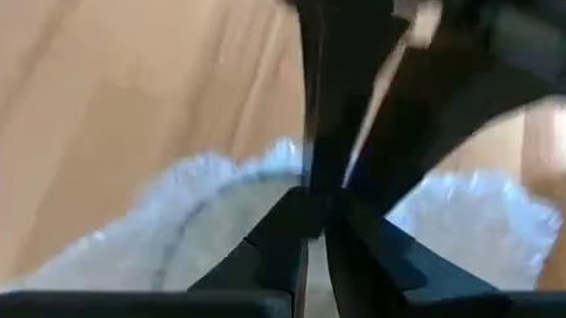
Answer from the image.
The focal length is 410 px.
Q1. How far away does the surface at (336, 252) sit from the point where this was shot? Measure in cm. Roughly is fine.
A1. 9 cm

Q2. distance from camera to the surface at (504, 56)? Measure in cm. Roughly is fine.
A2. 8 cm

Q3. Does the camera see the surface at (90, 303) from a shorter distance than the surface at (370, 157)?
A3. yes

